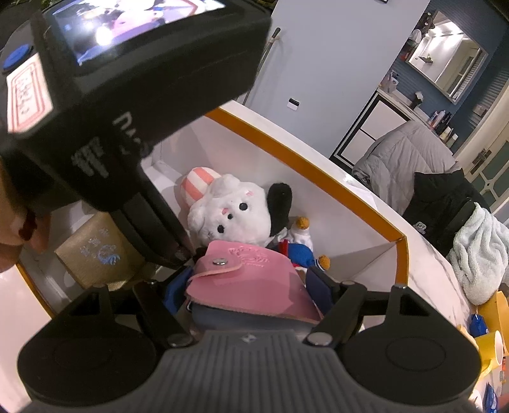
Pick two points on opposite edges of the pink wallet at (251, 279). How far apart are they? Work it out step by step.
True span ≈ 6.2 cm
Opposite edges: (194, 270), (305, 288)
Apparent span = √((305 − 194)² + (288 − 270)²) = 112 px
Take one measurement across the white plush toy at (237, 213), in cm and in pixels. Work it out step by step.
True span ≈ 9.6 cm
Opposite edges: (188, 203), (287, 223)
Apparent span = √((287 − 188)² + (223 − 203)²) = 101 px
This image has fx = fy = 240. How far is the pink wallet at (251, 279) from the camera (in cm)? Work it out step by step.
Distance from the camera = focal length × true span ÷ apparent span = 240 × 6.2 ÷ 112 = 13.3 cm
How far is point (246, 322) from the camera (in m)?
0.111
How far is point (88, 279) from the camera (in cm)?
12.4
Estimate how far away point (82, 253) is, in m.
0.132
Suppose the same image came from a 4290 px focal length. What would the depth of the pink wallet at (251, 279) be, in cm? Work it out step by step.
Distance from the camera = focal length × true span ÷ apparent span = 4290 × 6.2 ÷ 112 = 237.5 cm
